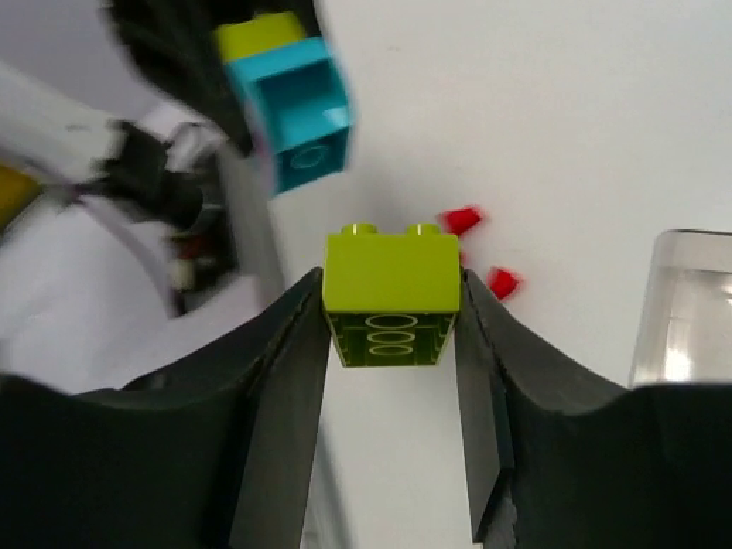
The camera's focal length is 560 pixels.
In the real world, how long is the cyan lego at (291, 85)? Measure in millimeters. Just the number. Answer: 50
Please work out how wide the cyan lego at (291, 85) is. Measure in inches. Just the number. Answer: 1.3
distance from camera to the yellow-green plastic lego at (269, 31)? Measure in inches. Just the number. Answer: 8.2
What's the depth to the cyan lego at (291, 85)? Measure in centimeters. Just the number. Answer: 19.1
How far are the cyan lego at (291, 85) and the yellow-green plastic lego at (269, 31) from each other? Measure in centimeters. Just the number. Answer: 3.4
